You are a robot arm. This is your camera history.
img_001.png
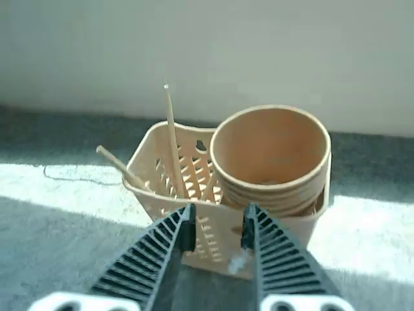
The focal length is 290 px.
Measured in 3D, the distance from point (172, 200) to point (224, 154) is 5.0 centimetres.
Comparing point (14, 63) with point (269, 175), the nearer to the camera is point (269, 175).
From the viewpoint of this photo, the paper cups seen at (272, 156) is 23.7 centimetres away.
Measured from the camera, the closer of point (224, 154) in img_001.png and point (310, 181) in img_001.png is point (310, 181) in img_001.png.
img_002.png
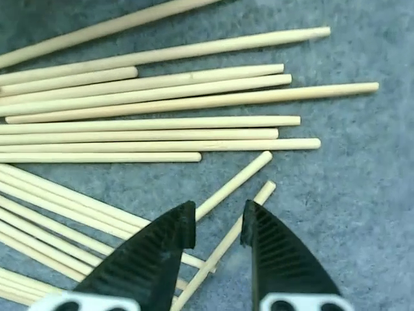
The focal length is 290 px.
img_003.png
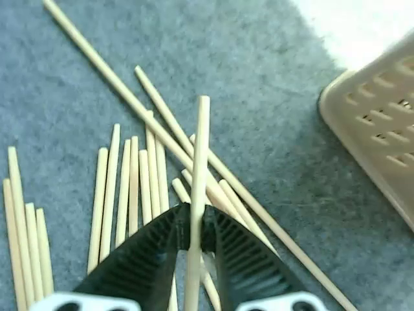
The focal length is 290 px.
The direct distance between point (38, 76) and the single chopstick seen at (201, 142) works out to 13.1 centimetres.
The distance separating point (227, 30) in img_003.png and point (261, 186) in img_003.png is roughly 11.2 centimetres.
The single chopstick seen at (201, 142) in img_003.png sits 13.9 centimetres from the camera.
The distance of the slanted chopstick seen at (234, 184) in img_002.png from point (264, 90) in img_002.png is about 5.2 centimetres.
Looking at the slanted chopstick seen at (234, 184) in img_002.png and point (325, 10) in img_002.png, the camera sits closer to point (325, 10) in img_002.png.
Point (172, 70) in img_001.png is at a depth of 41.3 centimetres.
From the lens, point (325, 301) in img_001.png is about 7.3 centimetres away.
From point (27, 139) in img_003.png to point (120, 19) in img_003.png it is 10.1 centimetres.
